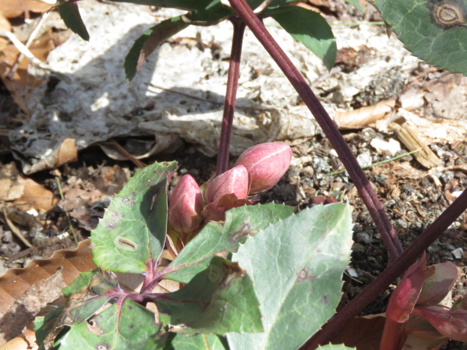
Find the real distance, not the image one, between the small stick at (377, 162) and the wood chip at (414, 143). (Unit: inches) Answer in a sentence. The real-world distance between the small stick at (377, 162) and the wood chip at (414, 143) is approximately 1.0 inches.
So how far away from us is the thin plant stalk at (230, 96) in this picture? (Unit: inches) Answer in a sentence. Seen from the camera, the thin plant stalk at (230, 96) lies at a depth of 11.3 inches.
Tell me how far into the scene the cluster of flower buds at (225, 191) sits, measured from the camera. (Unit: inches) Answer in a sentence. The cluster of flower buds at (225, 191) has a depth from the camera of 8.9 inches.
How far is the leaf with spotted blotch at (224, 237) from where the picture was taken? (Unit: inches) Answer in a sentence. Along the camera's viewing axis, the leaf with spotted blotch at (224, 237) is 8.5 inches out.
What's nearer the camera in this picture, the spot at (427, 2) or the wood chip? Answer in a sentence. Of the spot at (427, 2) and the wood chip, the camera is closer to the spot at (427, 2).
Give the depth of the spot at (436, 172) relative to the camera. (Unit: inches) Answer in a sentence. The spot at (436, 172) appears at a camera distance of 12.4 inches.
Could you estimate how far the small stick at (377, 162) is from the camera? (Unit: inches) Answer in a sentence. The camera sees the small stick at (377, 162) at a depth of 12.9 inches.
